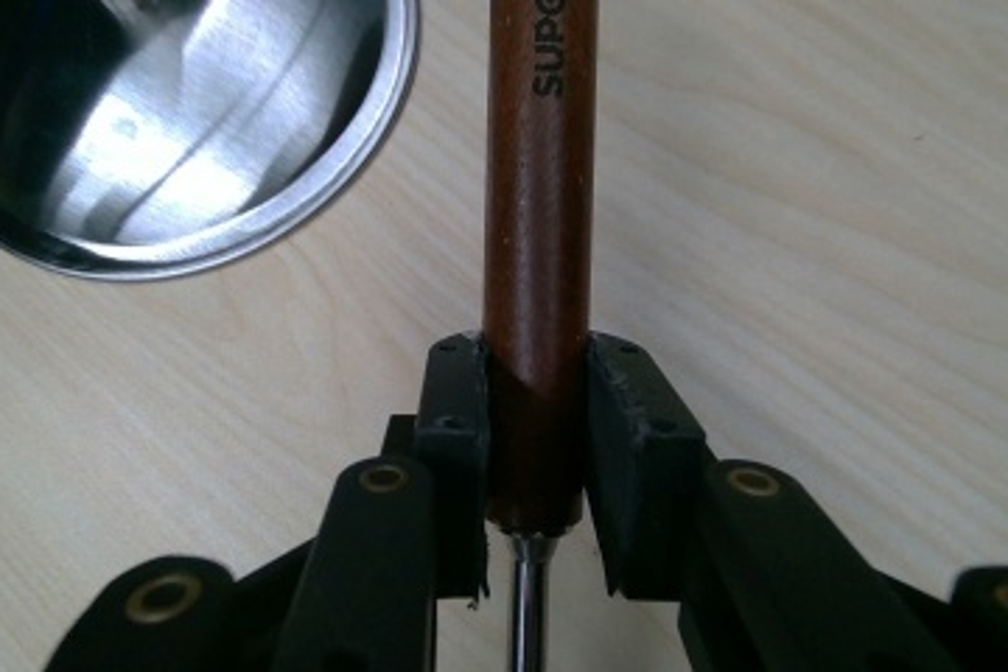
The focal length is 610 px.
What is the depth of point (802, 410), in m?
0.15
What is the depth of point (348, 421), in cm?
15.2
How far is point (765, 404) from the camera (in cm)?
14.7
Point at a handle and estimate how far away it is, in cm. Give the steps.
Position in the image: (539, 253)
Opposite edges: (486, 266), (590, 269)
Span in the image = sqrt((590 - 486)^2 + (269 - 266)^2) = 104 px
True span ≈ 1.5 cm
Depth = focal length * true span / span in the image = 610 * 1.5 / 104 = 8.8 cm
